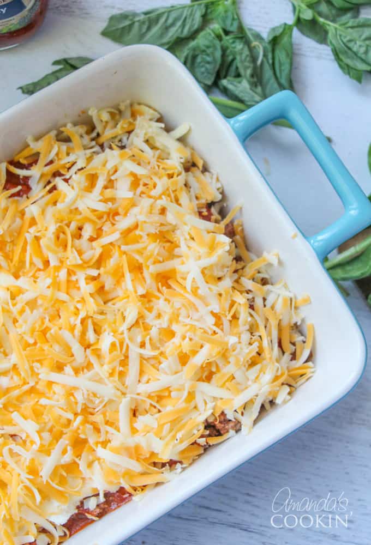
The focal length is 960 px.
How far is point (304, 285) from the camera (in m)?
0.650
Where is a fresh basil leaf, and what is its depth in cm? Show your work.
Location: (55, 74)
Edge pixels: (22, 92), (87, 56)
Size in the image = sqrt((87 - 22)**2 + (92 - 56)**2) = 74 px
True size ~ 5.5 cm
Depth = focal length * true size / size in the image = 960 * 5.5 / 74 = 71.4 cm
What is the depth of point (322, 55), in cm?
74.8
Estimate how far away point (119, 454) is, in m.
0.618
